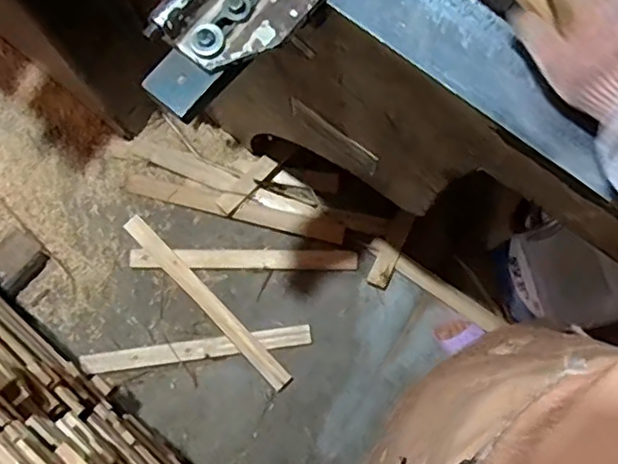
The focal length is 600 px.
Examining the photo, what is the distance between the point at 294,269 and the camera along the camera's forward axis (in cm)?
133.2

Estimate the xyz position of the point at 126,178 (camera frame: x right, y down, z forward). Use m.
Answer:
(-0.425, -0.124, 1.394)

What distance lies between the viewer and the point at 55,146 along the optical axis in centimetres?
139.8

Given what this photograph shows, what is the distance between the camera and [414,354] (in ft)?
4.236

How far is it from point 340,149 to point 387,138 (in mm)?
163

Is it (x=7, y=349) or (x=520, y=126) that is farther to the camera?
(x=7, y=349)

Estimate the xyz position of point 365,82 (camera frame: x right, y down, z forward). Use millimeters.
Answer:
(65, -169, 679)

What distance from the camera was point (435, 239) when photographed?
1.345 metres

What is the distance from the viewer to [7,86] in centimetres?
141.8

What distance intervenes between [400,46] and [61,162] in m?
1.050

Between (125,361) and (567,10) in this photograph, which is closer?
(567,10)

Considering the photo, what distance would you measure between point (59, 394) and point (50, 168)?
0.684 metres

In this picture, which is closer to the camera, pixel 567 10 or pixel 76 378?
pixel 567 10

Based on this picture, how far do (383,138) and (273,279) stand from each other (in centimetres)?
62.0

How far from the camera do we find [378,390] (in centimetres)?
127.5

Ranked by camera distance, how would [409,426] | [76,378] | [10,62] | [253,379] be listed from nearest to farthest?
[409,426]
[76,378]
[253,379]
[10,62]

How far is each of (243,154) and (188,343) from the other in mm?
439

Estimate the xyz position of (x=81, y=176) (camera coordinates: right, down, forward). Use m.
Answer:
(-0.530, -0.128, 1.392)

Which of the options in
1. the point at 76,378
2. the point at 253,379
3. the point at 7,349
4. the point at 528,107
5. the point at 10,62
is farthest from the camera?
the point at 10,62

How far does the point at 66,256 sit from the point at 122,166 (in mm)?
242

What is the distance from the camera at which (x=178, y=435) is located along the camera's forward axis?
1262 mm

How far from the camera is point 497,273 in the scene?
52.55 inches

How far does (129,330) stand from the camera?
1.312m
